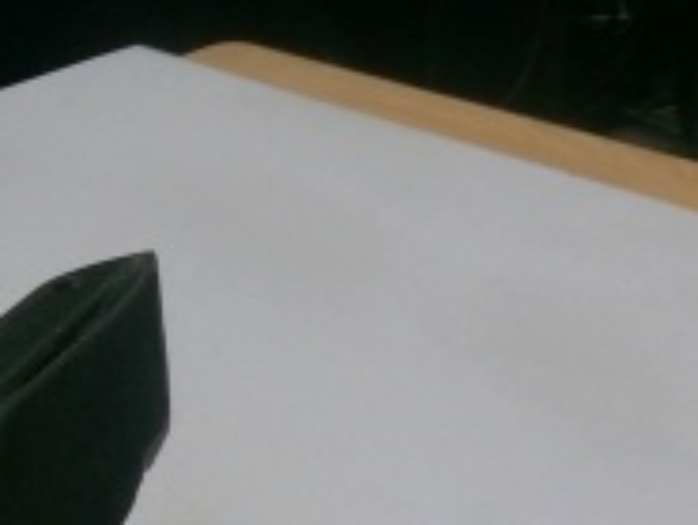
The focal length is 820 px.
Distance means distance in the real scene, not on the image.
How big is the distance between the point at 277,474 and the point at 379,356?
70 millimetres

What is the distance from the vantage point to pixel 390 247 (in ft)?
1.323

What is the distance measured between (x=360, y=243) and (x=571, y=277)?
4.12 inches

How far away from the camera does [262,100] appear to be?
0.573 m

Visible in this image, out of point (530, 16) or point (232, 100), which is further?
point (530, 16)

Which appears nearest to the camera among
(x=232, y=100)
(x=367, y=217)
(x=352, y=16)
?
(x=367, y=217)

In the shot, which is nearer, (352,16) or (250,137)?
(250,137)

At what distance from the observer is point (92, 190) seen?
47.1 centimetres

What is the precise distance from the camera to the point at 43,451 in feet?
0.234

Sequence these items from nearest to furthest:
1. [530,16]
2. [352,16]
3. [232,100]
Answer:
[232,100] < [530,16] < [352,16]

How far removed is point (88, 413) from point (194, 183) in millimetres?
404

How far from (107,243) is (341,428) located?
18.2cm

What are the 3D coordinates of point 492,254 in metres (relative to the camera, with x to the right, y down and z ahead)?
(0.070, -0.004, 0.391)

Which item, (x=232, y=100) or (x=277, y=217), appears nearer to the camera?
(x=277, y=217)

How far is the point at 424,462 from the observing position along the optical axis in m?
0.284

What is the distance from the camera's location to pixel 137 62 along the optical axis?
0.646 metres

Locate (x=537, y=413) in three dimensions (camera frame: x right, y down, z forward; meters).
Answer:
(0.070, 0.056, 0.299)

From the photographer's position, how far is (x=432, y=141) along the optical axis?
1.645ft

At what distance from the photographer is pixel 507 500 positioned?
0.878ft

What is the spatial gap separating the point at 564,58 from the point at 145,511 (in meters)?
1.541

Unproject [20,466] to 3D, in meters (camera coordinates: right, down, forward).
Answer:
(-0.026, 0.016, 0.068)

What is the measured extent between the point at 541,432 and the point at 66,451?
0.240m

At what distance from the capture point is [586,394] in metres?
0.305
